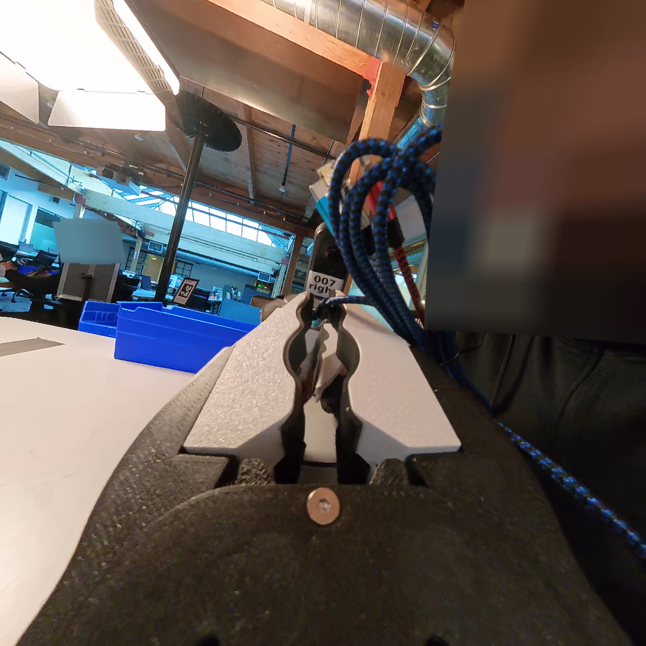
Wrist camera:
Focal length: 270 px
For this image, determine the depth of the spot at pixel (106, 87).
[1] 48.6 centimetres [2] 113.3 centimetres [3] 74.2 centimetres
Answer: 1
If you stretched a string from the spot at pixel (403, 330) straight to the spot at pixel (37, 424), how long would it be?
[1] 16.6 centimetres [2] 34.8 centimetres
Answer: 2
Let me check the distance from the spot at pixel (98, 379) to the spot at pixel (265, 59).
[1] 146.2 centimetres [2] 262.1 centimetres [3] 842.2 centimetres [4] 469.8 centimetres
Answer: 2
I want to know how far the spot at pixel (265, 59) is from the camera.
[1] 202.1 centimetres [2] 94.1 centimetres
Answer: 1
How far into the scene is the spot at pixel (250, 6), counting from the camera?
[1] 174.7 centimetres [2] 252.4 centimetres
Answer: 1
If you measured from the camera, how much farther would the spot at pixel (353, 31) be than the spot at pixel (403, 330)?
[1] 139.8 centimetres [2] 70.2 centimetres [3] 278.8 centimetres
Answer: 1
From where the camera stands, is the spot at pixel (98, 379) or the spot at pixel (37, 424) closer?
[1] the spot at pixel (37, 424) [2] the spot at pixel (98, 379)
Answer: 1
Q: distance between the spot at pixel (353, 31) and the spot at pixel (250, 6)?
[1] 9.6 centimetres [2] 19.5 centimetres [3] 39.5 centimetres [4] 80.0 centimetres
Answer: 4
